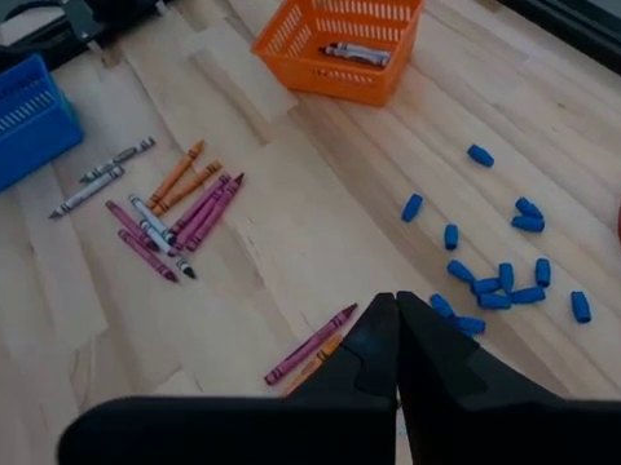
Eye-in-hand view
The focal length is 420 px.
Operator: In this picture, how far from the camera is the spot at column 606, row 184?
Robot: 32.9 centimetres
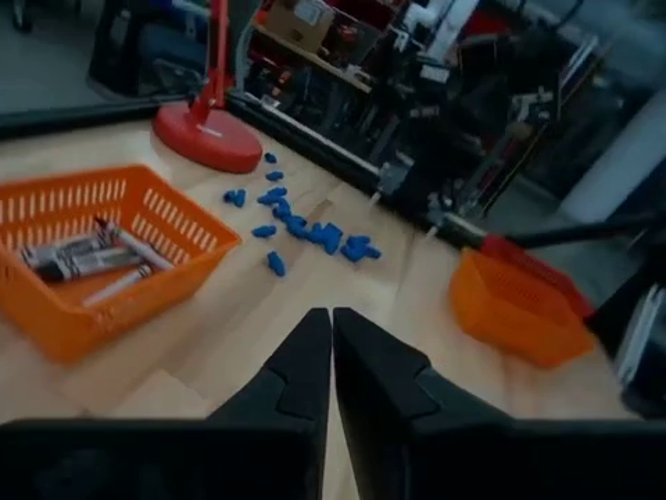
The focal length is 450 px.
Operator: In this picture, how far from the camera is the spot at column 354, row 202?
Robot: 69.8 centimetres
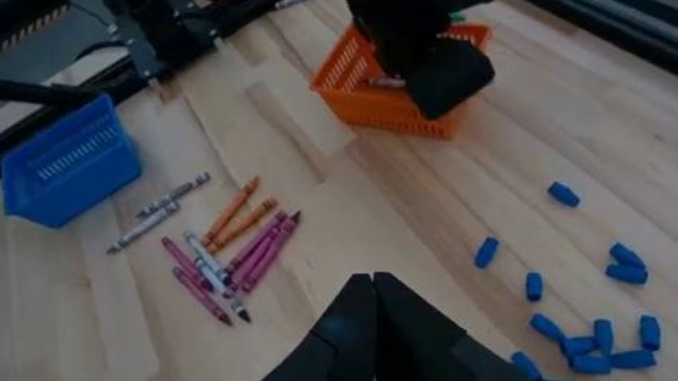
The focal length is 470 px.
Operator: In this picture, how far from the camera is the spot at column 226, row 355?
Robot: 38.7 centimetres
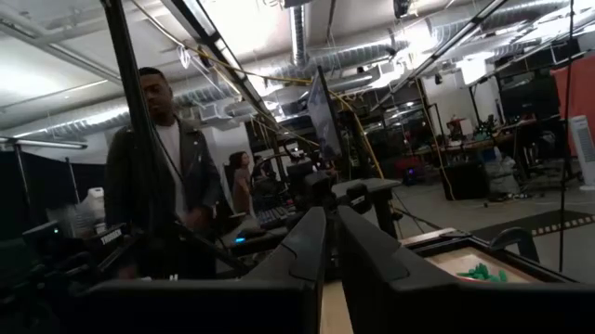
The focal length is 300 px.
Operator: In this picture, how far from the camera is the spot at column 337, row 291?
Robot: 68.1 centimetres
